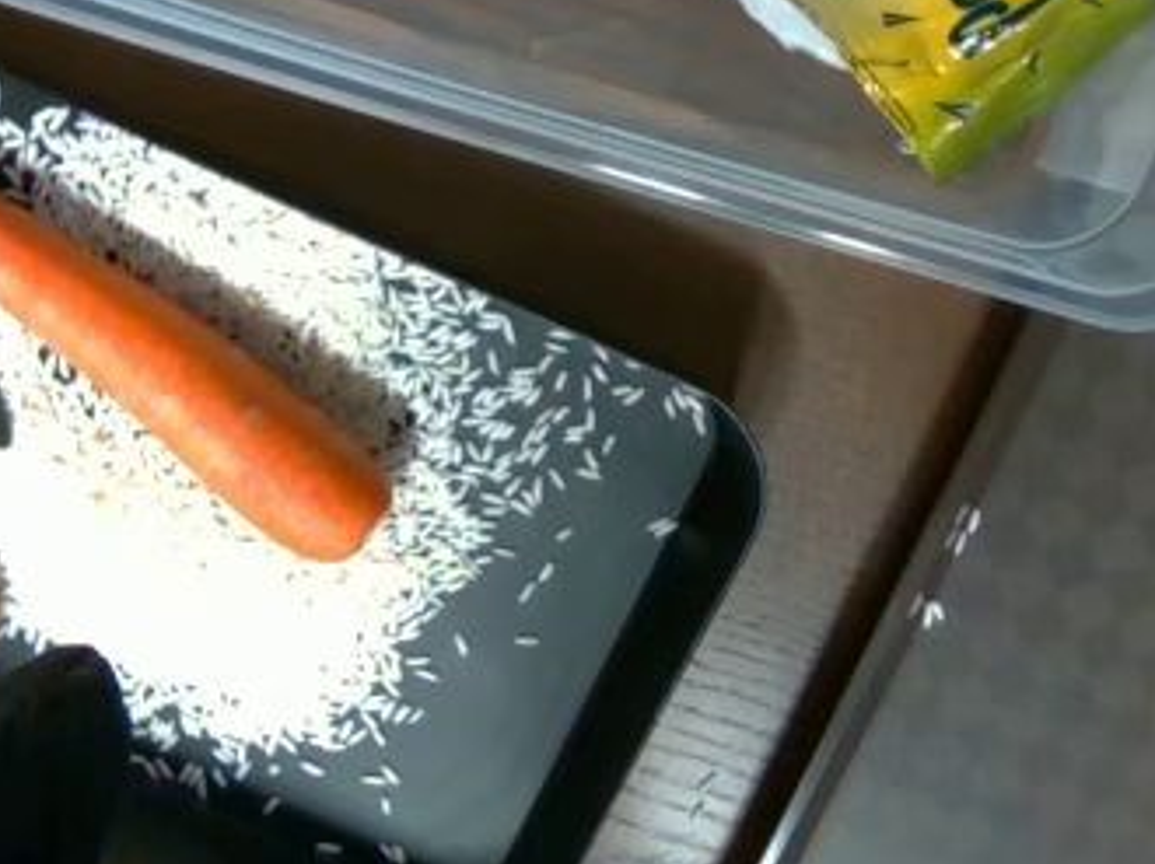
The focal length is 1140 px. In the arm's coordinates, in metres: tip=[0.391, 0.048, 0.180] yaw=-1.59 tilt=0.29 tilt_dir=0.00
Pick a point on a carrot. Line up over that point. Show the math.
Carrot: pixel (253, 438)
Going straight down, the gripper lands at: (664, 306)
Offset right in the image ≈ -0.094 m
Offset up in the image ≈ -0.028 m
Image right, in the arm's axes = (cos(yaw), sin(yaw)) = (cos(-1.59), sin(-1.59)) = (-0.019, -1.000)
Image up, in the arm's axes = (-sin(yaw), cos(yaw)) = (1.000, -0.019)
Move = offset right * image right + offset up * image up = -0.094 * (-0.019, -1.000) + (-0.028) * (1.000, -0.019) = (-0.026, 0.095) m
New position = tip + move = (0.391, 0.048) + (-0.026, 0.095) = (0.365, 0.143) m
Length of the move = sqrt((-0.026)^2 + 0.095^2) = 0.098 m
Lined up to begin with (within 0.02 m)? 0.098 >= 0.02, so no
